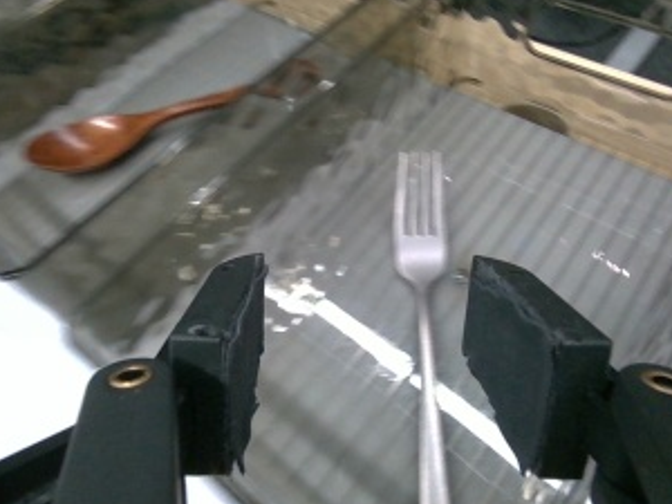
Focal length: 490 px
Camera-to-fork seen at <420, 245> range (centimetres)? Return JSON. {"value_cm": 23.9}
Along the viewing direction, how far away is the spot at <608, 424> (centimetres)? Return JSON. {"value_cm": 6.9}
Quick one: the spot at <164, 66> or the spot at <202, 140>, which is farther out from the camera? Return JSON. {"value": "spot at <164, 66>"}
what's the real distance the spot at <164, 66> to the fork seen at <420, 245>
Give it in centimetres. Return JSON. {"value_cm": 22.8}
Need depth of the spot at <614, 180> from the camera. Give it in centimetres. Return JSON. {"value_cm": 25.5}
